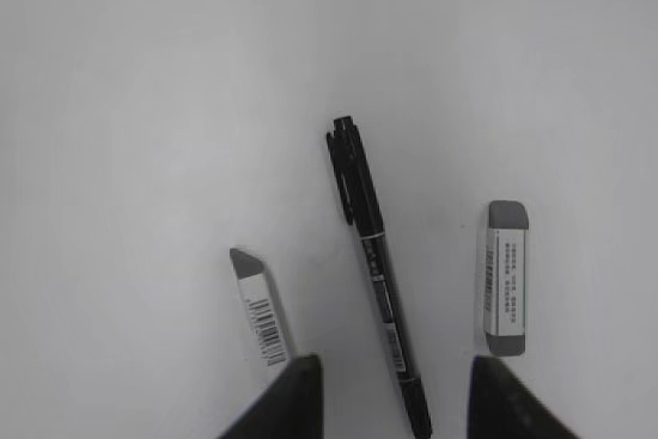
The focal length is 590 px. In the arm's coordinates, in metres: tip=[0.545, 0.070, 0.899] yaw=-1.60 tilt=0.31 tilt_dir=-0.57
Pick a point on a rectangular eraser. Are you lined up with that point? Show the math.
Rectangular eraser: pixel (505, 279)
Spot straight below the gripper: (341, 294)
Gap right in the image ≈ 0.069 m
Gap up in the image ≈ 0.007 m
Image right, in the arm's axes = (cos(yaw), sin(yaw)) = (cos(-1.60), sin(-1.60)) = (-0.029, -1.000)
Image up, in the arm's axes = (-sin(yaw), cos(yaw)) = (1.000, -0.029)
Move = gap right × image right + gap up × image up = 0.069 × (-0.029, -1.000) + 0.007 × (1.000, -0.029) = (0.005, -0.069) m
Target = tip + move = (0.545, 0.070) + (0.005, -0.069) = (0.550, 0.001) m
Length of the move = √(0.005² + (-0.069)²) = 0.069 m
Lined up (within 0.02 m)? 0.069 ≥ 0.02, so no
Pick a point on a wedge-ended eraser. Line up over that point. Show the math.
Wedge-ended eraser: pixel (261, 321)
Spot straight below the gripper: (341, 294)
Gap right in the image ≈ -0.032 m
Gap up in the image ≈ -0.007 m
Image right, in the arm's axes = (cos(yaw), sin(yaw)) = (cos(-1.60), sin(-1.60)) = (-0.029, -1.000)
Image up, in the arm's axes = (-sin(yaw), cos(yaw)) = (1.000, -0.029)
Move = gap right × image right + gap up × image up = -0.032 × (-0.029, -1.000) + (-0.007) × (1.000, -0.029) = (-0.006, 0.032) m
Target = tip + move = (0.545, 0.070) + (-0.006, 0.032) = (0.539, 0.102) m
Length of the move = √((-0.006)² + 0.032²) = 0.033 m
Already lined up (within 0.02 m)? 0.033 ≥ 0.02, so no
